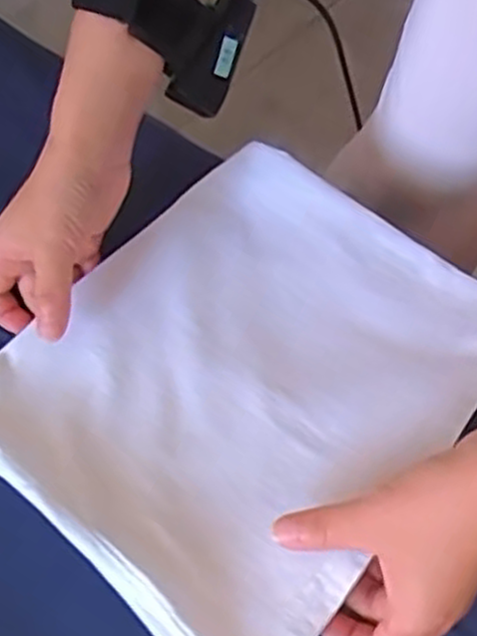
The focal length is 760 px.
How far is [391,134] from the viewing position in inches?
22.70

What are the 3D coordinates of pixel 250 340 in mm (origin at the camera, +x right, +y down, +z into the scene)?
(7, 13, 446)

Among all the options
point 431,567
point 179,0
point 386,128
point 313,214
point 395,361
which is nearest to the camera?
point 431,567

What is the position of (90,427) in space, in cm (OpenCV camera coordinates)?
(-8.0, 5.9, 41.6)

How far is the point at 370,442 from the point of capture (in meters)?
0.40

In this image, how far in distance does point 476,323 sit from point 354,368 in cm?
8.5

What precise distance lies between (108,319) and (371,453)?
0.17 metres

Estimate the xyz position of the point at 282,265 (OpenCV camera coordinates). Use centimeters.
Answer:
(2.8, -3.3, 47.9)

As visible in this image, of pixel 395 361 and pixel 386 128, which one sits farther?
pixel 386 128

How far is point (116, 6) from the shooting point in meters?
0.39

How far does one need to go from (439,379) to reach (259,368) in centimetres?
10.2

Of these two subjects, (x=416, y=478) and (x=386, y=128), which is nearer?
(x=416, y=478)

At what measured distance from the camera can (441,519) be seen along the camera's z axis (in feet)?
1.04

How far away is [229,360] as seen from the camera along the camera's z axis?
1.441ft

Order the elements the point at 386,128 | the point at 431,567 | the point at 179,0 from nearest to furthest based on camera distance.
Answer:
the point at 431,567, the point at 179,0, the point at 386,128

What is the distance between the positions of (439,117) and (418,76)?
0.117 feet

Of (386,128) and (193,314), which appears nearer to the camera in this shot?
(193,314)

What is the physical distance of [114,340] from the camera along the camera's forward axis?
0.45 m

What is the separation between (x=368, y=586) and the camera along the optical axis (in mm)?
376

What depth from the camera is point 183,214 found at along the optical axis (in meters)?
0.50

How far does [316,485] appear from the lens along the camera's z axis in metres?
0.39

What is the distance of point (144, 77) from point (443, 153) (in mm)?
240

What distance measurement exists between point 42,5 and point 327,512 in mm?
1540
